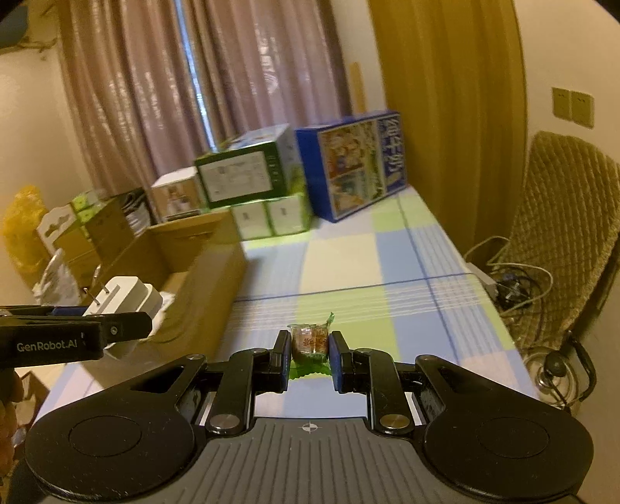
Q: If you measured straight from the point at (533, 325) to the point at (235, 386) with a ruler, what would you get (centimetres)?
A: About 93.5 centimetres
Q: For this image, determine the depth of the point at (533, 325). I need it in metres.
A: About 0.676 metres
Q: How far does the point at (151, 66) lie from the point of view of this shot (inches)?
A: About 48.0 inches
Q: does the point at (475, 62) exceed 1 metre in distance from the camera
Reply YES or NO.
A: NO
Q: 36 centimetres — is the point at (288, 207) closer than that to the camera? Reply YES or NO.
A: NO
